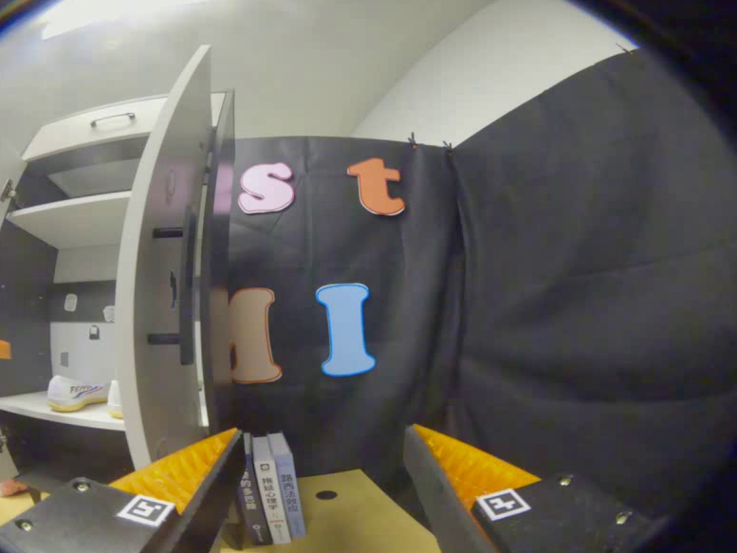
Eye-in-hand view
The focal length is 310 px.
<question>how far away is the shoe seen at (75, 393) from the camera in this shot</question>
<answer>Its depth is about 29.9 centimetres.</answer>
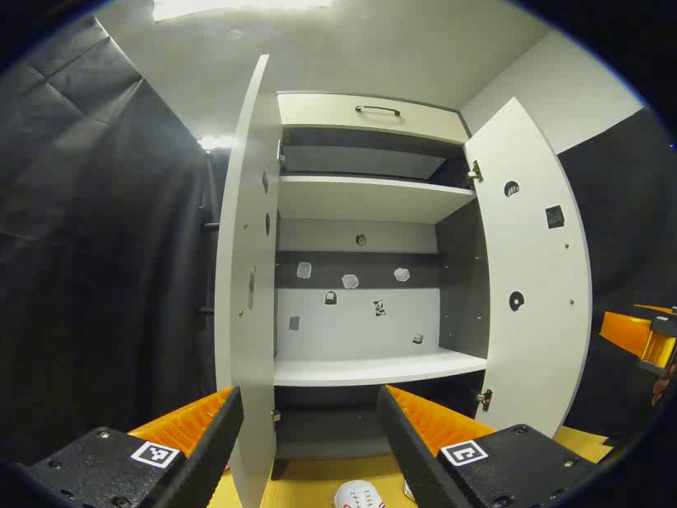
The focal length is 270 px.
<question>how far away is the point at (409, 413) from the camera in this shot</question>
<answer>Its depth is about 10.3 centimetres.</answer>
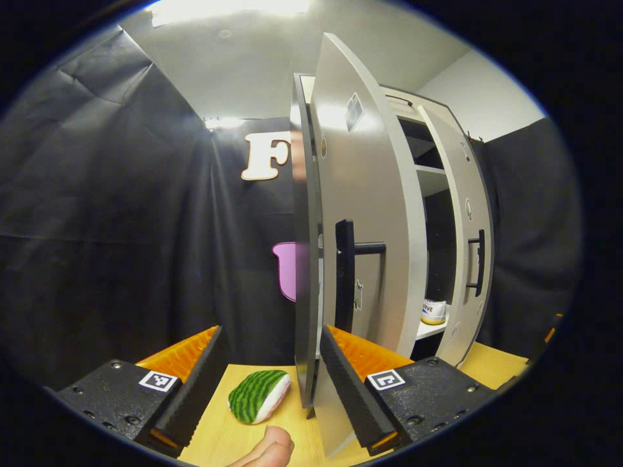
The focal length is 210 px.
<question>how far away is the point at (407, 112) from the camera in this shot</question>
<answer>Its depth is about 45.6 centimetres.</answer>
